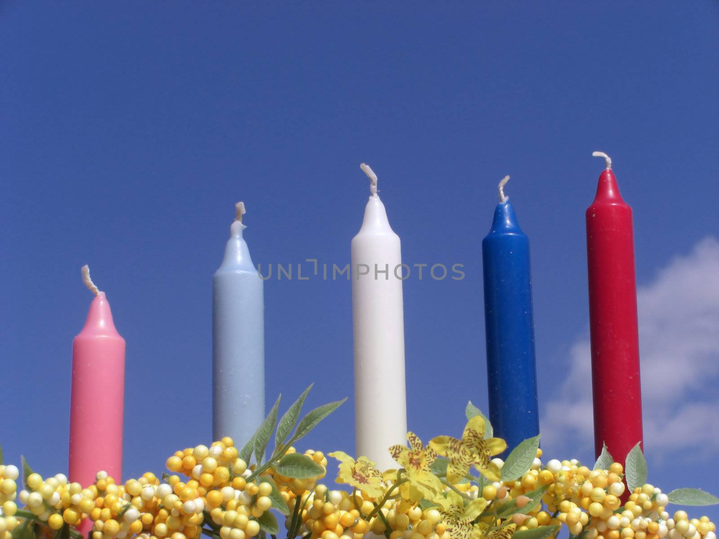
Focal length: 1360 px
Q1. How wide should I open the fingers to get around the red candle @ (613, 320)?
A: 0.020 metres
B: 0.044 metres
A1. A

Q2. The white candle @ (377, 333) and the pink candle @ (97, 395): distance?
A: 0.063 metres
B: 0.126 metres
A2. B

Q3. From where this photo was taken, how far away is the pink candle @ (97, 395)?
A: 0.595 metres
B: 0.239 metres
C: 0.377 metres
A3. A

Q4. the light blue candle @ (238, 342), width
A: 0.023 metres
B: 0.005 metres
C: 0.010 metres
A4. A

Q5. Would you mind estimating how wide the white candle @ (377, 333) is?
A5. 0.021 metres

